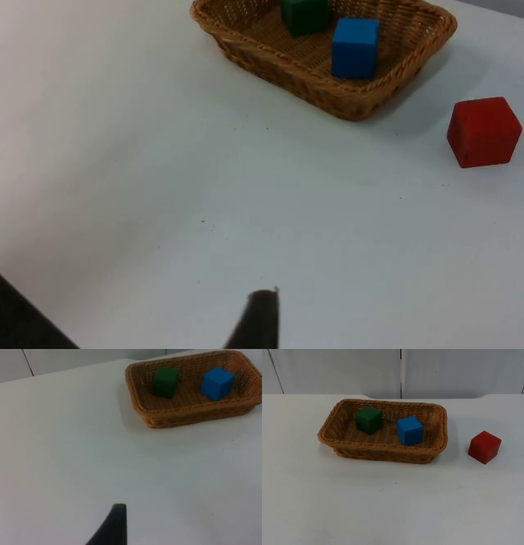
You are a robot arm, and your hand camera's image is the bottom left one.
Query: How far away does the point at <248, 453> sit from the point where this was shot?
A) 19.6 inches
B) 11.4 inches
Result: A)
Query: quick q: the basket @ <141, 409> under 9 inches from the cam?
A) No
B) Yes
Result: A)
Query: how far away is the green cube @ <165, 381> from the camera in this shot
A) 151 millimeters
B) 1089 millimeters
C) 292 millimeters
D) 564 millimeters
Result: D)
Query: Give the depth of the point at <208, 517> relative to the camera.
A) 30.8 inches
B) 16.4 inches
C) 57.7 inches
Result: B)
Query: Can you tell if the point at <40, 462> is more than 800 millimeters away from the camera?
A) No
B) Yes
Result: A)
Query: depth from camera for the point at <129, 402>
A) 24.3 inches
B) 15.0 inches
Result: A)
